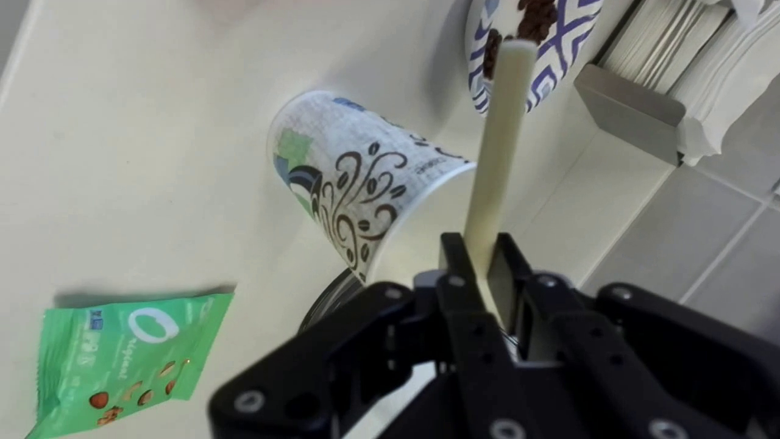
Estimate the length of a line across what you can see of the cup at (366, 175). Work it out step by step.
True span ≈ 6.7 cm
Endpoints: (332, 244), (393, 124)
Span in the image = √((393 − 332)² + (244 − 124)²) = 135 px
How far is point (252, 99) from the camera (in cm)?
23.4
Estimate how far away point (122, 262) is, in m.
0.238
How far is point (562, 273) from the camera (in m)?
0.615
